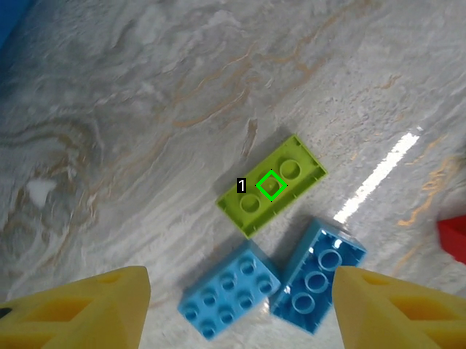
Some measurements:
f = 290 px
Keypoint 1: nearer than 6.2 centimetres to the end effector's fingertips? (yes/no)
No
